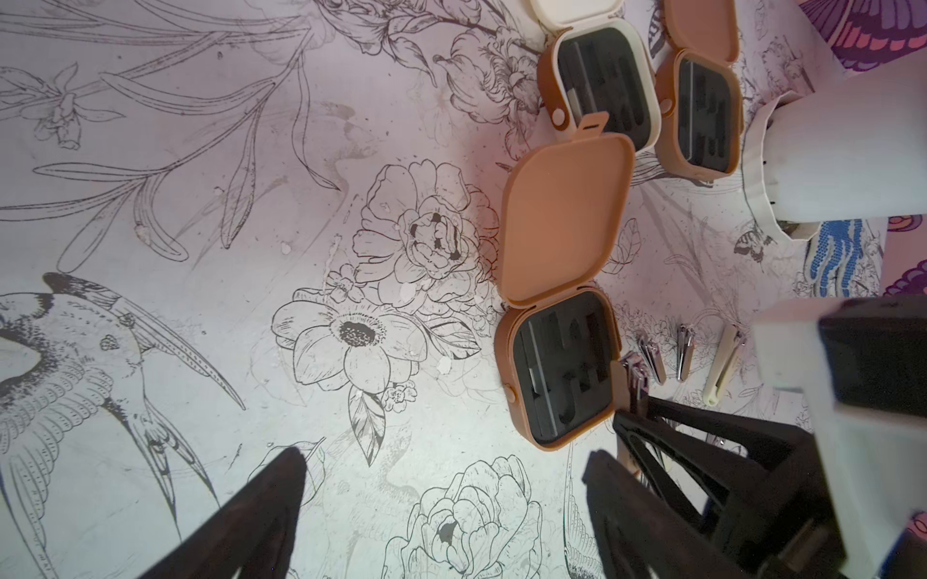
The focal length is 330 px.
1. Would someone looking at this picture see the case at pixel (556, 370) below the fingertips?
no
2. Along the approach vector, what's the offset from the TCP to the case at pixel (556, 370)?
~14.2 centimeters
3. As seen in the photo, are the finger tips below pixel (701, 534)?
no
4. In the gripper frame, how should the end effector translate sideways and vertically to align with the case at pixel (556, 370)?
8.7 centimeters to the right; 8.7 centimeters down
